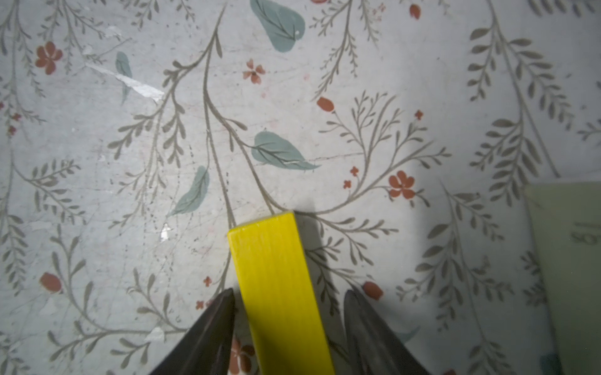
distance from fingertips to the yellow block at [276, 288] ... 0.019 m
